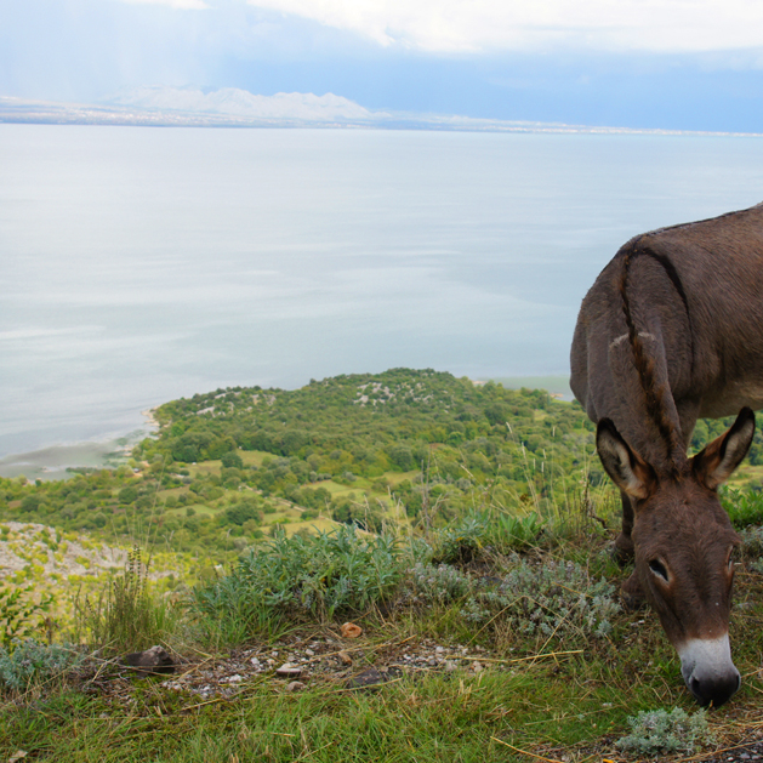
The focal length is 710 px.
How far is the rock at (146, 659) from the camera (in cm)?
380.3
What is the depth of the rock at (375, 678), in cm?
368.9
